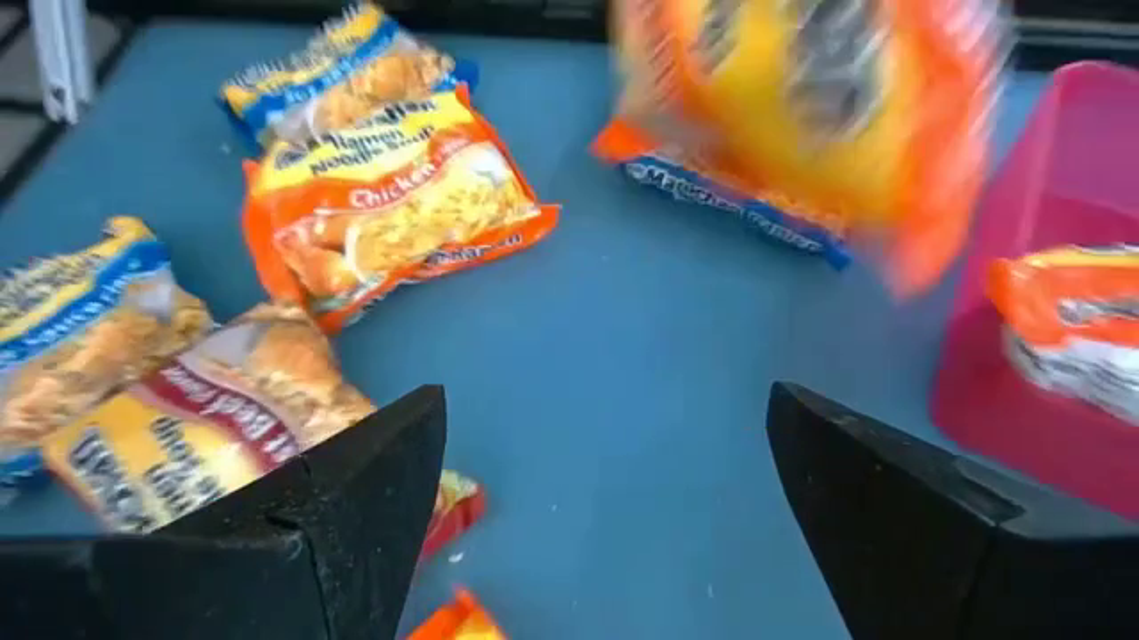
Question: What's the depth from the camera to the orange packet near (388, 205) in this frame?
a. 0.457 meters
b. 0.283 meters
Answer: b. 0.283 meters

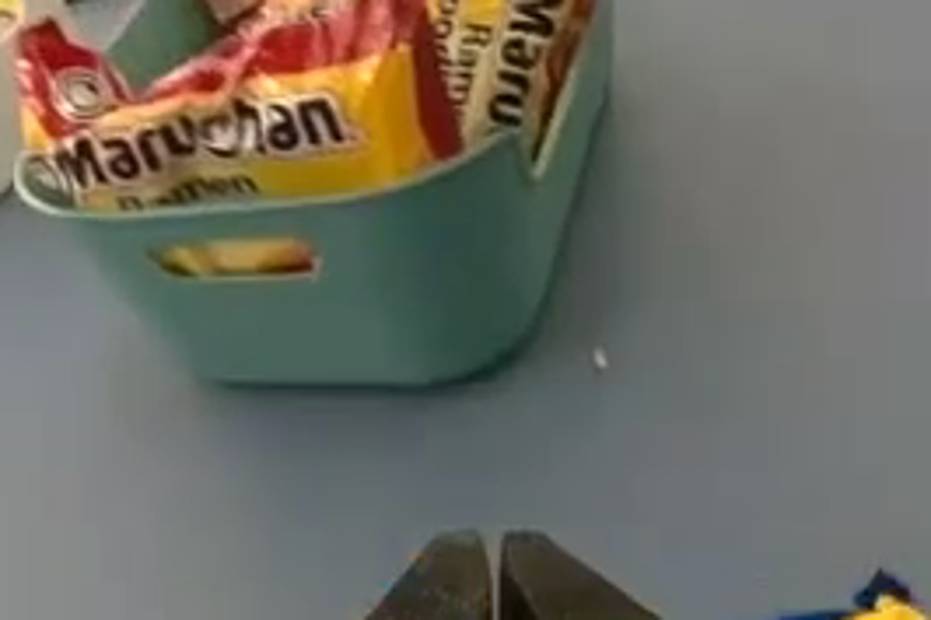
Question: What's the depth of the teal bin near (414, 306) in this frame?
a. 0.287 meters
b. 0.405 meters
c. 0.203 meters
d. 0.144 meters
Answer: a. 0.287 meters

